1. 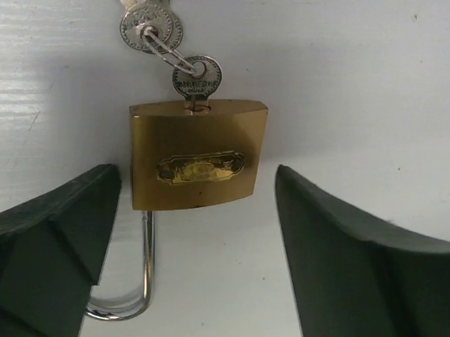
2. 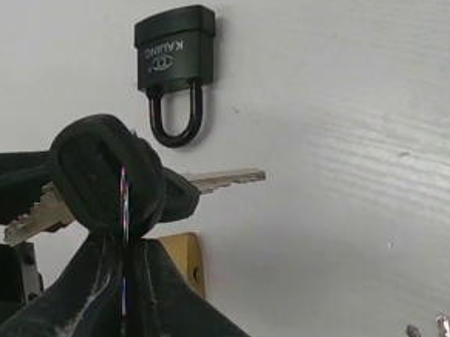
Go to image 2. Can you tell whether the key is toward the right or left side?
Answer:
Left
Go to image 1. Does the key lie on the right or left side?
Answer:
Left
